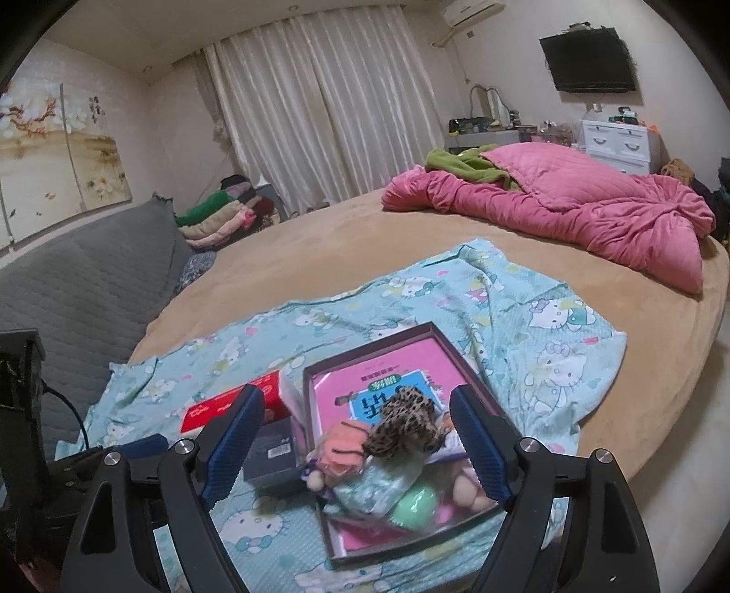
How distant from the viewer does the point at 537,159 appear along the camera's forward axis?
2.513 feet

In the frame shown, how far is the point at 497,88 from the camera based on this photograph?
1.949 meters

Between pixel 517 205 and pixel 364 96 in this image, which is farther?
pixel 364 96

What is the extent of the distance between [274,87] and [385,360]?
294.9 cm

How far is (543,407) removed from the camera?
279 millimetres

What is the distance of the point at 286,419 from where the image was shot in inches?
12.42

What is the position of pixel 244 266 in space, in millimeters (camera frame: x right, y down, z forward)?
(-512, -205, 1170)

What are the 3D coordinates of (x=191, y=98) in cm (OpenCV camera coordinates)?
(-174.8, -221.6, 188.5)

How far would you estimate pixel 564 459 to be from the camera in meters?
0.063

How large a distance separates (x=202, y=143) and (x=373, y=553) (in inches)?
125.83

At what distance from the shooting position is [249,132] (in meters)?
2.209

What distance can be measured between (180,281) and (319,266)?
0.996 m

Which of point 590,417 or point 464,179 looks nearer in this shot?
point 590,417

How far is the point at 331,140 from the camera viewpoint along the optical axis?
246.9cm

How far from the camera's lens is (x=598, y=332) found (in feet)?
1.051

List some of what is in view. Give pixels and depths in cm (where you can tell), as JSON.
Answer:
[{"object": "pink book", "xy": [388, 370], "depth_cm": 42.5}, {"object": "leopard-print scrunchie", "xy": [405, 426], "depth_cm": 20.9}, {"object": "shallow dark box", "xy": [318, 368], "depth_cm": 44.4}, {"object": "grey headboard", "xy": [81, 283]}, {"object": "Hello Kitty cloth", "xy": [524, 309], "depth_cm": 42.7}, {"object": "small plush doll", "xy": [339, 450], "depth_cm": 24.2}]

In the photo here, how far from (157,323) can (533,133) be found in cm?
302.8

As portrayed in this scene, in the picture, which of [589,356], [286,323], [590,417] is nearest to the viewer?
[590,417]
